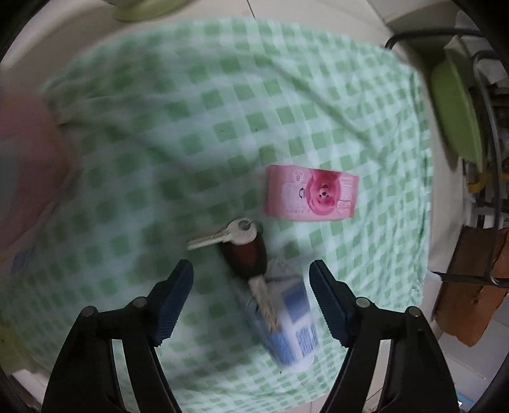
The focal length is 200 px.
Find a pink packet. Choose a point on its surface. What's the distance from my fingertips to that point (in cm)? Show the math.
Where the fingertips would meet: at (252, 267), depth ~ 12.9 cm
Pink packet: at (301, 194), depth ~ 14.4 cm
Forward = object depth - fingertip depth = 14.4 - 12.9 = 1.5 cm
Right of the fingertips ~ 3.7 cm
Down from the fingertips ~ -5.1 cm
Total distance = sqrt(forward**2 + right**2 + down**2) = sqrt(1.5**2 + 3.7**2 + (-5.1)**2) = 6.5 cm
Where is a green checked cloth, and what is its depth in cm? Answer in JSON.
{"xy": [175, 118], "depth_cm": 12.1}
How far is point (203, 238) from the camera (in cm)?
14.2
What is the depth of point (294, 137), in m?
0.150
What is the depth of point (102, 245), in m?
0.118
